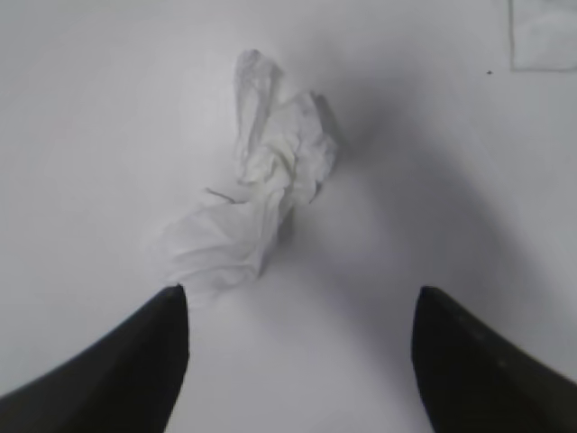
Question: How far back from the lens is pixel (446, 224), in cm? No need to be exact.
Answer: around 21 cm

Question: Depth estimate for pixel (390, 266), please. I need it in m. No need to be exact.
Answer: around 0.21 m

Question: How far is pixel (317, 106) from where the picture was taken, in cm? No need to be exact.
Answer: around 20 cm

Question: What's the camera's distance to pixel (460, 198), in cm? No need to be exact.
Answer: around 20 cm

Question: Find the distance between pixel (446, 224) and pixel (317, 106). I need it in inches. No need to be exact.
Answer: around 3 in

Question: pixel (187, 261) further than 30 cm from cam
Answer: no

